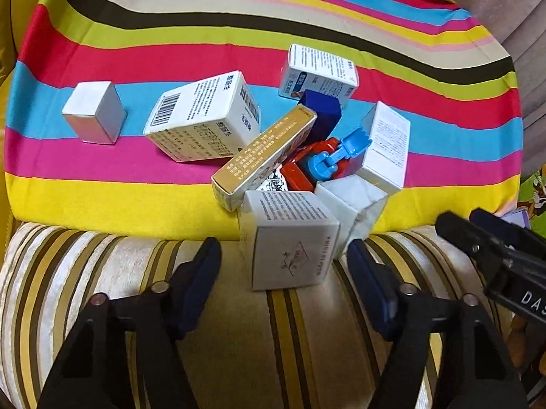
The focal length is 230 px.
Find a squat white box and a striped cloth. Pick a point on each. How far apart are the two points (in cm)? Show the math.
Squat white box: at (288, 232), depth ≈ 9.8 cm
Striped cloth: at (151, 5), depth ≈ 22.8 cm
Offset in the image plane ≈ 33.7 cm
Depth offset = 22.8 − 9.8 = 13.0 cm
Total distance = √(offset in the image plane² + depth offset²) = √(33.7² + 13.0²) = 36.1 cm
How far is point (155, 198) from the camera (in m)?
0.15
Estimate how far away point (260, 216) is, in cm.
10.0
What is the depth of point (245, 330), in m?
0.09
